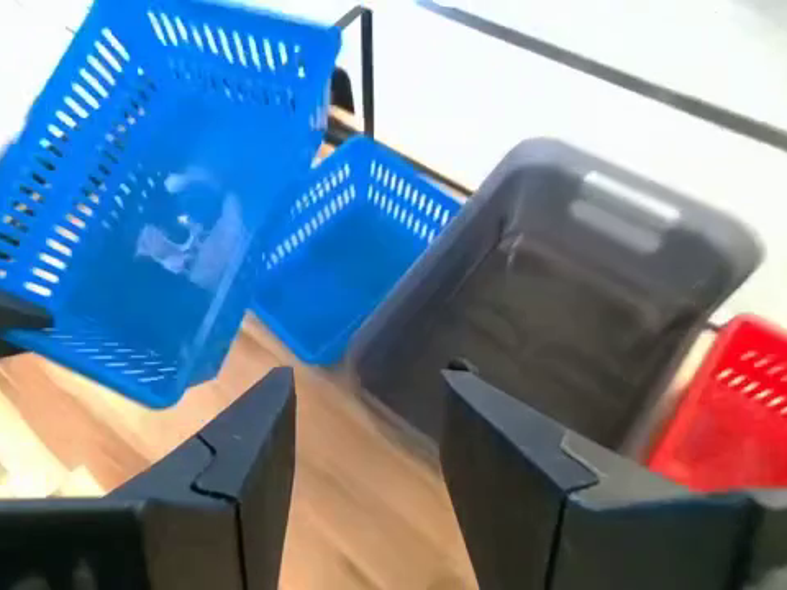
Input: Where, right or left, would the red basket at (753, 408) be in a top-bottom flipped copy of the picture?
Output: Right.
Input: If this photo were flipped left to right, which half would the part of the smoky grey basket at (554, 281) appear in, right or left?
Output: Left.
